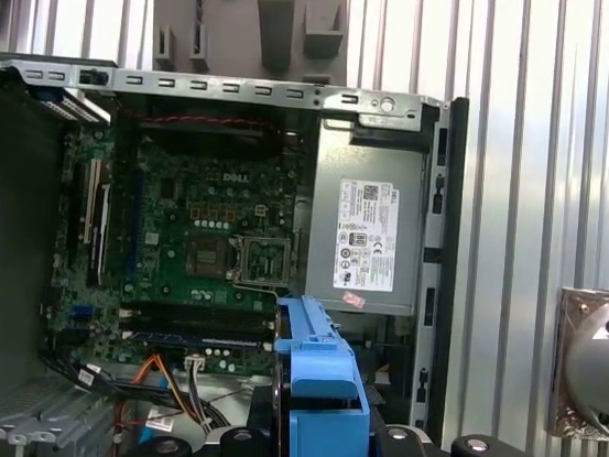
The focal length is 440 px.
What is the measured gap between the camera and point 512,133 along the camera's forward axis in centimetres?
49.2

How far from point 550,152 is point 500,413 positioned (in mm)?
292

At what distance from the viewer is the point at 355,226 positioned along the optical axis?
12.36 inches

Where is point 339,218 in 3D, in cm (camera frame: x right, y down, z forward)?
(2.5, -0.7, 31.4)

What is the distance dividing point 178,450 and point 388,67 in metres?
0.464

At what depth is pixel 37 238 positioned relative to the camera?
40.0cm

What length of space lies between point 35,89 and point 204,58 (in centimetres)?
18.0

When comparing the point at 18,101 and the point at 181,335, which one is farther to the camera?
the point at 181,335

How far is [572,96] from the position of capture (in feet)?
1.635

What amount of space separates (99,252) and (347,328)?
25.5 cm

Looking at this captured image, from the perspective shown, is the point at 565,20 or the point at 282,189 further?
the point at 565,20

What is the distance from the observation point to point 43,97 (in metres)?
0.320

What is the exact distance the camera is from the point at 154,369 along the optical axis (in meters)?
0.411

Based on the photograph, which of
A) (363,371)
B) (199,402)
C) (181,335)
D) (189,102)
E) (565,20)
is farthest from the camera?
(565,20)

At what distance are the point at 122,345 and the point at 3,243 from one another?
154 mm

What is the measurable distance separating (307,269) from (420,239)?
82mm

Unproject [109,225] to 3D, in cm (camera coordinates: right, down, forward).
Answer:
(-17.0, -0.3, 37.3)

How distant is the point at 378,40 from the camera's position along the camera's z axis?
1.609ft

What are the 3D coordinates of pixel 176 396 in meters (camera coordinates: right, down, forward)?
(-0.115, 0.152, 0.386)

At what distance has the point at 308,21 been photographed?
437 mm

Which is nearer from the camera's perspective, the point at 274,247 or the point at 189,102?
the point at 189,102

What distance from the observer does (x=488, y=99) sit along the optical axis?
0.492 meters

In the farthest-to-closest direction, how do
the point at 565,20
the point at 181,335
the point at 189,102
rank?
the point at 565,20, the point at 181,335, the point at 189,102
